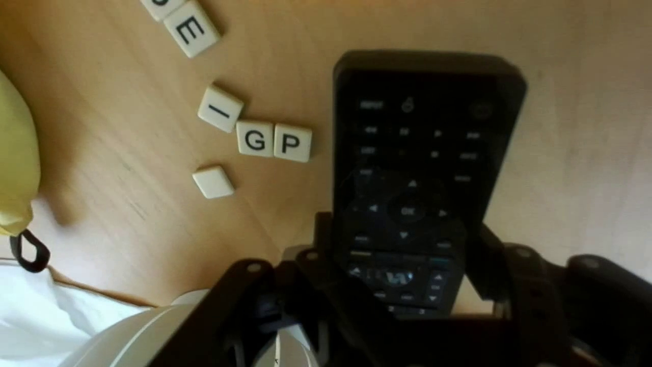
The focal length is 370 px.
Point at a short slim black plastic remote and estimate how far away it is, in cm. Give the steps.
Position in the image: (417, 184)
Endpoints: (333, 182), (493, 187)
Apparent size = √((493 - 333)² + (187 - 182)²) = 160 px
Actual size ≈ 5.7 cm
Distance from the camera = focal length × actual size / apparent size = 370 × 5.7 / 160 = 13.2 cm
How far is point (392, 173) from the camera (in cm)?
13.3
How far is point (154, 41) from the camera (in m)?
0.172
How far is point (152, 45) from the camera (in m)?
0.173
